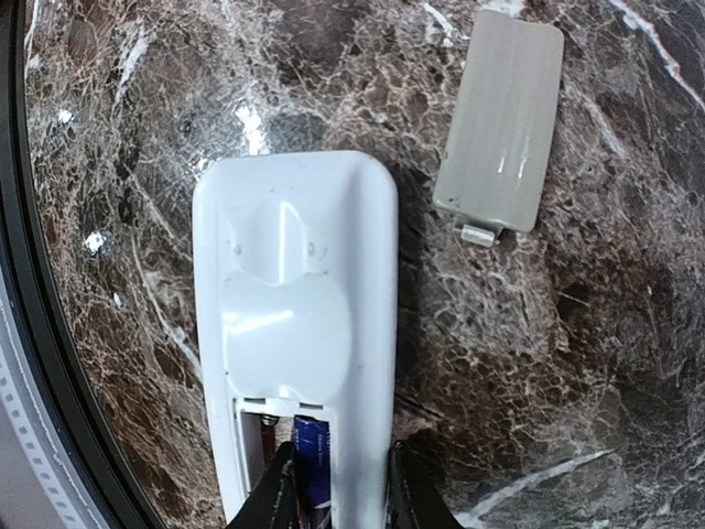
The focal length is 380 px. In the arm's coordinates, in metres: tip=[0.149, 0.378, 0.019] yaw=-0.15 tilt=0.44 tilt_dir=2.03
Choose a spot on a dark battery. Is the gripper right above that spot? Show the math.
Dark battery: at (312, 459)
Spot straight below the gripper: (343, 457)
Offset right in the picture ≈ -0.006 m
Offset up in the picture ≈ 0.005 m
Picture right, in the arm's axes = (cos(yaw), sin(yaw)) = (cos(-0.15), sin(-0.15)) = (0.989, -0.149)
Picture up, in the arm's axes = (-sin(yaw), cos(yaw)) = (0.149, 0.989)
Move = offset right · picture right + offset up · picture up = -0.006 · (0.989, -0.149) + 0.005 · (0.149, 0.989) = (-0.005, 0.006) m
New position = tip + move = (0.149, 0.378) + (-0.005, 0.006) = (0.144, 0.384) m
Distance to move = √((-0.005)² + 0.006²) = 0.008 m
Lined up (within 0.02 m)? 0.008 < 0.02, so yes
